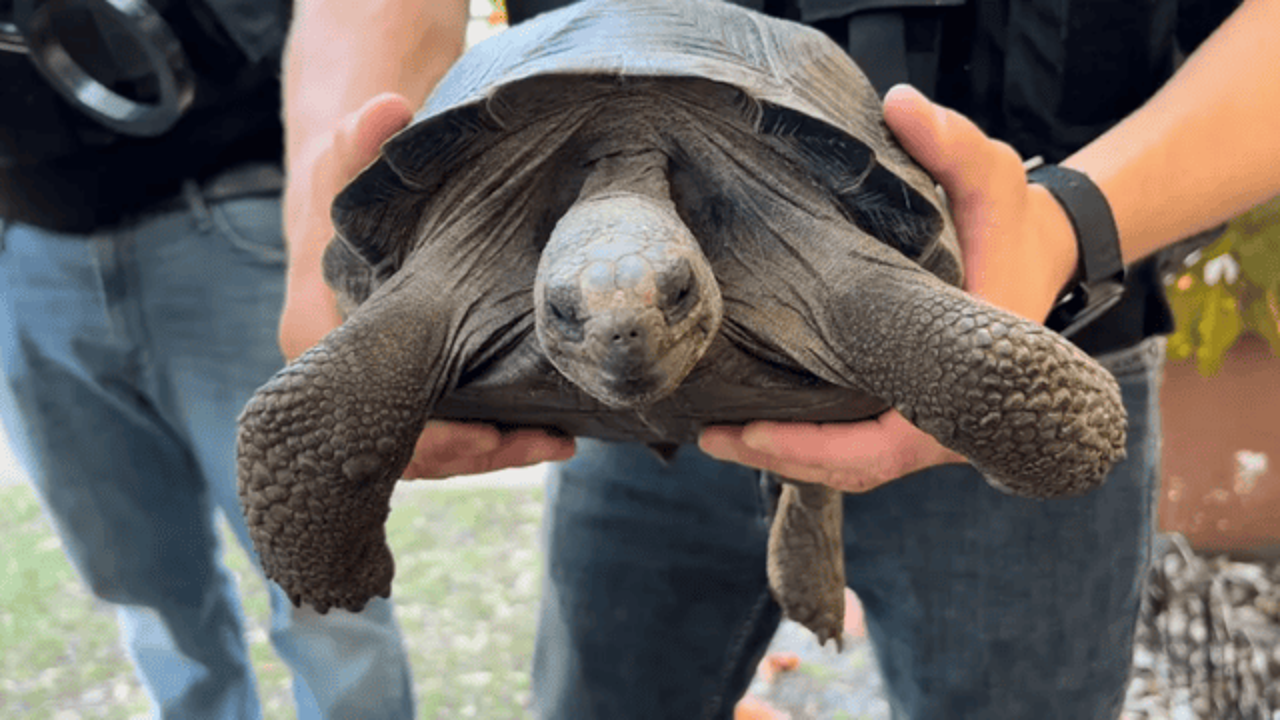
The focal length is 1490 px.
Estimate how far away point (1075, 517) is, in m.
0.693
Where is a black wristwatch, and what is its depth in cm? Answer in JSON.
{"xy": [1091, 247], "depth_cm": 62.0}
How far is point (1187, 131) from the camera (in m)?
0.641
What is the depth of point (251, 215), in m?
0.866
